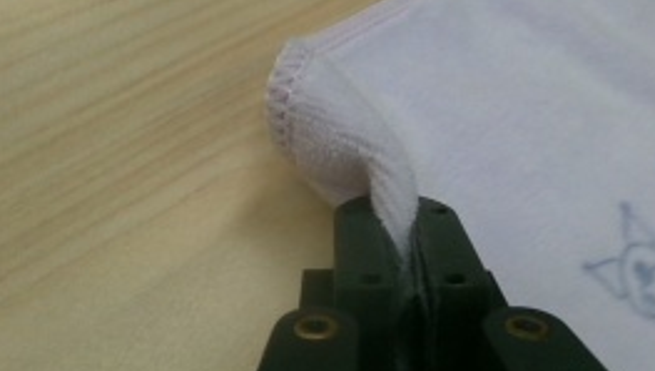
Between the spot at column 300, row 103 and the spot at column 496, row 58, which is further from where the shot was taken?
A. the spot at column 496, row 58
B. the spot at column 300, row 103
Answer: A.
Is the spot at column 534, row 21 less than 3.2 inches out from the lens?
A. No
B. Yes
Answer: A.
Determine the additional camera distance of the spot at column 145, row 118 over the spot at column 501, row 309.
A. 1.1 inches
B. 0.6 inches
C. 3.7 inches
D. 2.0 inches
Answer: D.
